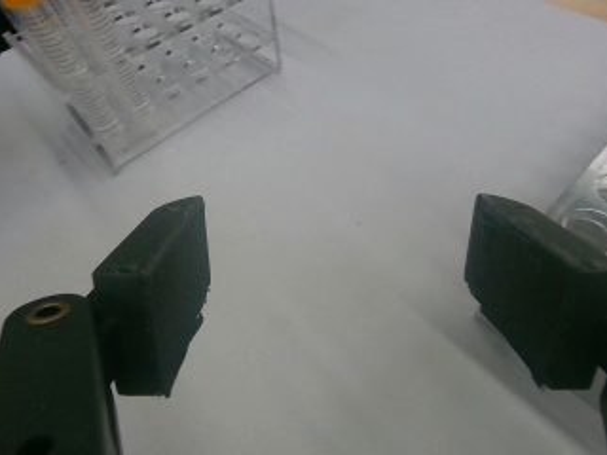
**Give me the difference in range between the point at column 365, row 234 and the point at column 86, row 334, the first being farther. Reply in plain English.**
Subtracting the depth of the point at column 86, row 334 from that of the point at column 365, row 234 gives 17.2 centimetres.

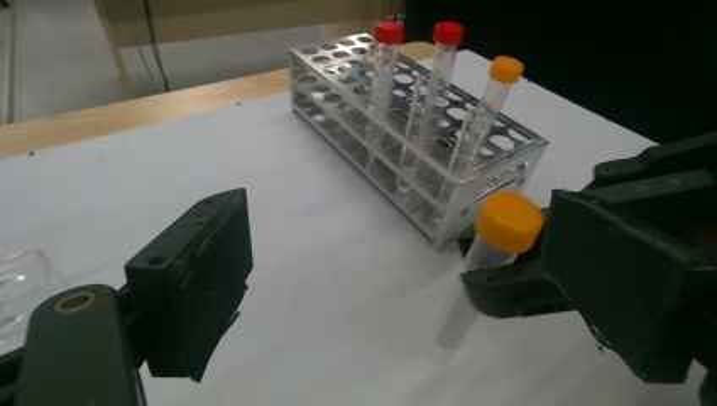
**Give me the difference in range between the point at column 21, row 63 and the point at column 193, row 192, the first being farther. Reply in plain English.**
Subtracting the depth of the point at column 193, row 192 from that of the point at column 21, row 63 gives 155.0 centimetres.

